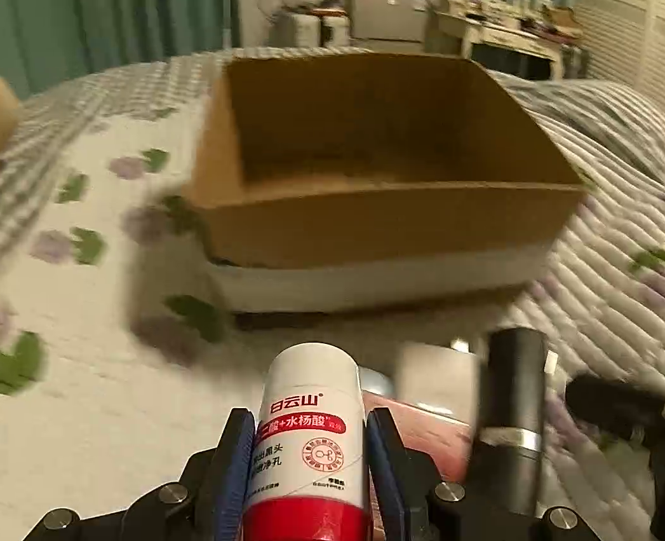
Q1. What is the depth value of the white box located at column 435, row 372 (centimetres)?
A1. 20.9

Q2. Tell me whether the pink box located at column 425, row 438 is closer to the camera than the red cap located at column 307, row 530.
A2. No

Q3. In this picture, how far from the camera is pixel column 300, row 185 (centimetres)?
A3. 33.6

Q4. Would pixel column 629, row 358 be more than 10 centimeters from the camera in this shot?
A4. Yes

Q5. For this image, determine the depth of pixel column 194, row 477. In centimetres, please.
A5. 7.6

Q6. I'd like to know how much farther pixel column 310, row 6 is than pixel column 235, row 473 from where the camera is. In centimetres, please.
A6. 158.3

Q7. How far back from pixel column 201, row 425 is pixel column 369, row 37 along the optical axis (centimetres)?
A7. 158.5

